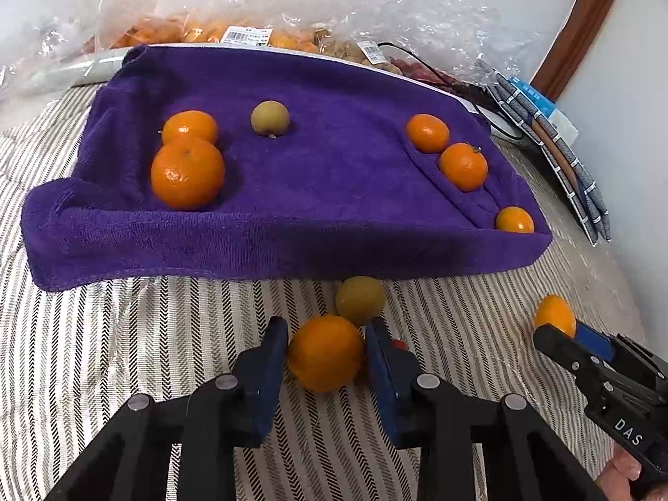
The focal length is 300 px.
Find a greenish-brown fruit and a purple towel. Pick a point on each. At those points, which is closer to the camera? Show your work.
Greenish-brown fruit: at (360, 300), depth ≈ 13.5 cm
Purple towel: at (312, 185), depth ≈ 18.7 cm
Depths: 13.5 < 18.7
Closer to the camera: greenish-brown fruit
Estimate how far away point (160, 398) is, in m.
0.101
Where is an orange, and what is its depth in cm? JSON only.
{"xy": [325, 352], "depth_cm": 10.9}
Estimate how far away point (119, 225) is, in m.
0.101
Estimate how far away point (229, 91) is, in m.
0.226
